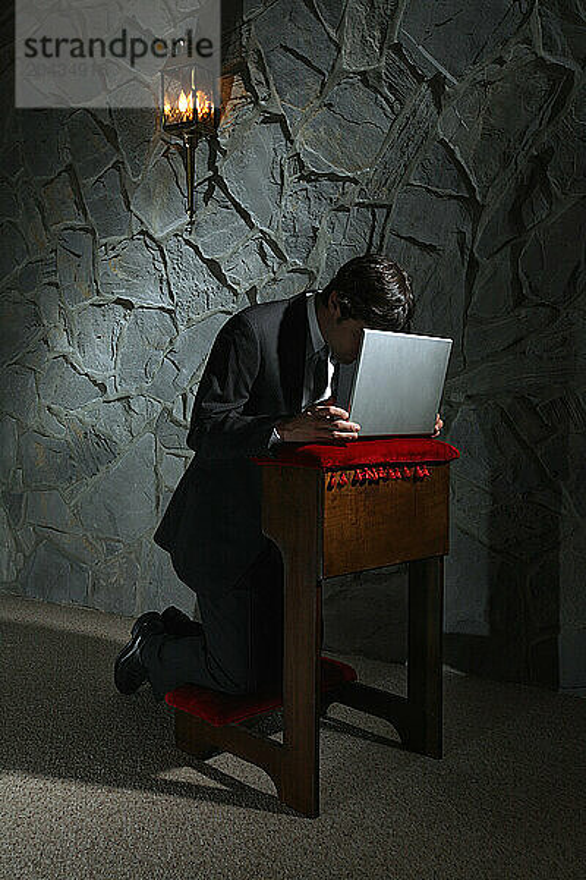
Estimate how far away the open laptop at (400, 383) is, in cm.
168.9
